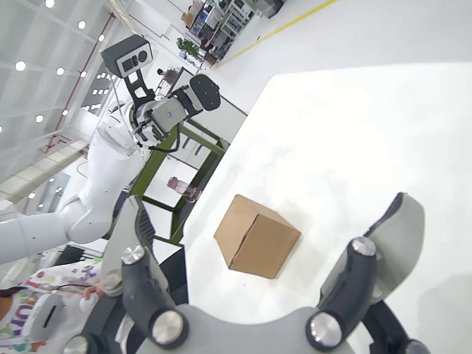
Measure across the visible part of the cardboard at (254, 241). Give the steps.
Actual span: about 11.2 cm
Opposite edges: (220, 223), (286, 258)
Apparent span = sqrt((286 - 220)^2 + (258 - 223)^2) = 75 px
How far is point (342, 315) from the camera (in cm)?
6.0
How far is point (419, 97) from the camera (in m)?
0.24
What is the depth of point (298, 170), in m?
0.37
